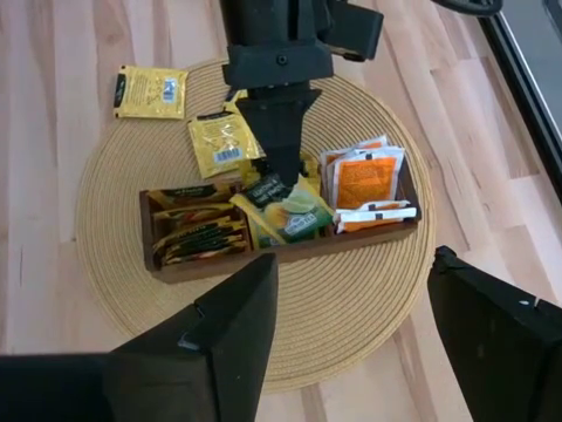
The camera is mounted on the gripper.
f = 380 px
The lateral move that lines the hand up with the long dark-brown wooden tray @ <175, 260> is 13.6 cm to the left.
Along where the gripper points, the separation between its tips and the long dark-brown wooden tray @ <175, 260> is 18.8 cm.
